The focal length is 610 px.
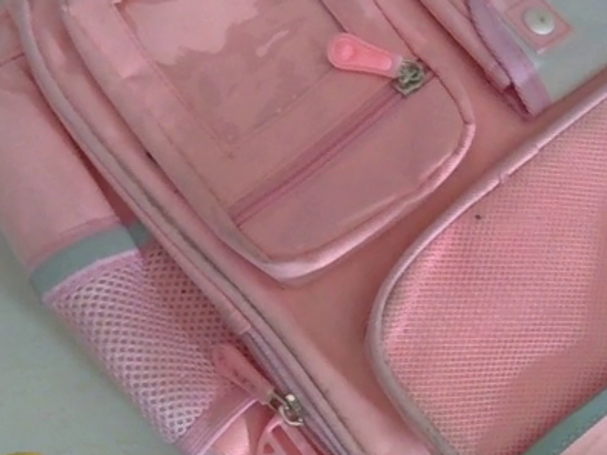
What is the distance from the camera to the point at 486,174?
229 mm

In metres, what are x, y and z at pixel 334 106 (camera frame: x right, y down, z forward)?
(0.012, -0.047, 0.238)

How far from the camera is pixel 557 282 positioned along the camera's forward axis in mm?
223

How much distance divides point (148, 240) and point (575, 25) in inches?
7.90

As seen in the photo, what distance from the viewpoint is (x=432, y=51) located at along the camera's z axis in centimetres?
24.5

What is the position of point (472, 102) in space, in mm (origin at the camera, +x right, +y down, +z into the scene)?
(69, -51, 242)

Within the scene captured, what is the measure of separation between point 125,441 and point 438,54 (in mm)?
208

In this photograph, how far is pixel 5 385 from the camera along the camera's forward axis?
25.6 centimetres

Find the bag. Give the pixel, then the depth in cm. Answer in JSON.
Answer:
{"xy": [472, 245], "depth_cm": 22.3}

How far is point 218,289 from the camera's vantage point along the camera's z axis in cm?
22.8

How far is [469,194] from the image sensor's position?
0.23 metres

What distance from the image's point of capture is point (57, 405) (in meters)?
0.26

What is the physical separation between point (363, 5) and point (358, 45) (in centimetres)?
2.2

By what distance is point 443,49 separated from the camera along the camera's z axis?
9.81 inches

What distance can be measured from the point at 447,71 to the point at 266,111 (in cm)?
7.4
